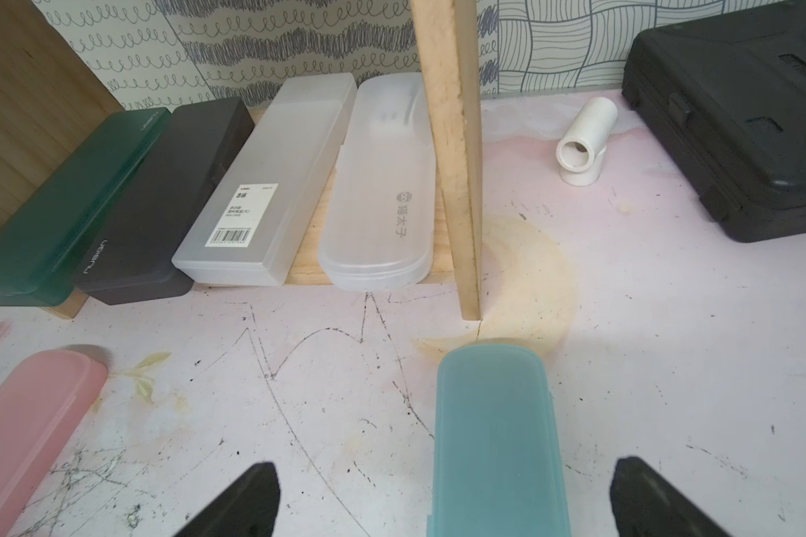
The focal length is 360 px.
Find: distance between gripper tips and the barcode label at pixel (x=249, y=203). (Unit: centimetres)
23.1 cm
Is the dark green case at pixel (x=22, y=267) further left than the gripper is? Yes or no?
yes
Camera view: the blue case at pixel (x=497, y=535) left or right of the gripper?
right
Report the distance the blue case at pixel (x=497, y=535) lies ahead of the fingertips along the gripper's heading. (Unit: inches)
2.0 in
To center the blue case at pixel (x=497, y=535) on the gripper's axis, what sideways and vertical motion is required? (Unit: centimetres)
right: 2.9 cm, then down: 11.5 cm
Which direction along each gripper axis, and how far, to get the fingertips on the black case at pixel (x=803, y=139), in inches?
right: 10.2 in, then up: 2.2 in, then forward: 8.3 in
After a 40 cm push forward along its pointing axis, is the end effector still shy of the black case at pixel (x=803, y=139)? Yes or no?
no
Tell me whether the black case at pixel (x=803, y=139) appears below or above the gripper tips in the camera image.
above
